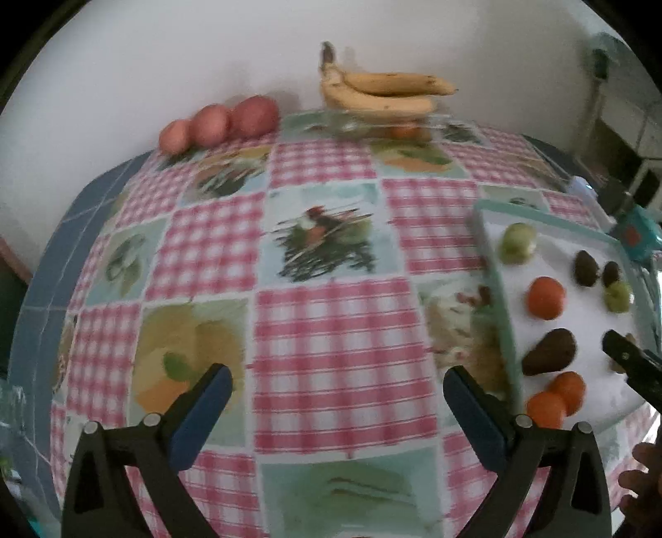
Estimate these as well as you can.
**Checking: how far is the counter at column 331, row 331 from my camera right now? Use meters. Return JSON.**
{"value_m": 0.182}

**Give me the range from the camera to the bananas at column 381, row 93. Use meters. Return JSON.**
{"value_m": 0.282}

**How much extra depth does the point at column 545, row 257 have over the point at column 225, row 469? Use meters. Return JSON.**
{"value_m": 0.079}

**Of the two, the point at column 207, row 323 and the point at column 490, row 196, which is closest to the camera? Return JSON.**
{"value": "point at column 207, row 323"}

**Tell me which of the point at column 509, row 254 and the point at column 414, row 104 sits nearer to the lens. Return JSON.**
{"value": "point at column 509, row 254"}

